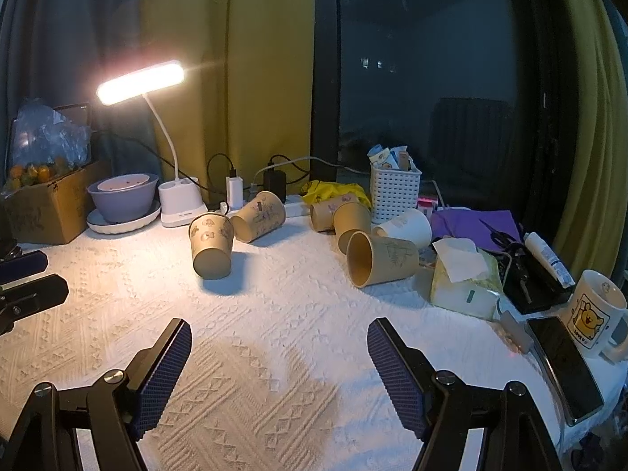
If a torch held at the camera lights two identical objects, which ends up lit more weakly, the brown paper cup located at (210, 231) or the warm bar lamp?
the warm bar lamp
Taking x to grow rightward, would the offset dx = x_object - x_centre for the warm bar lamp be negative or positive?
negative
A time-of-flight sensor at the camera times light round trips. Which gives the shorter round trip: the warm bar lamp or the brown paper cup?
the brown paper cup
